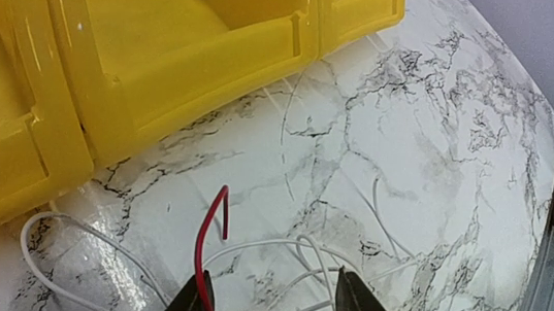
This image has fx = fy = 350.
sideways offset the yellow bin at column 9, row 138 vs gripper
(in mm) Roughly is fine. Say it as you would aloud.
left: seventy-six millimetres
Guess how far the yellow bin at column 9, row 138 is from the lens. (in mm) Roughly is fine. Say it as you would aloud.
eighty millimetres
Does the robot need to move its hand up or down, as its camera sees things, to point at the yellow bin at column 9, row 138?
up
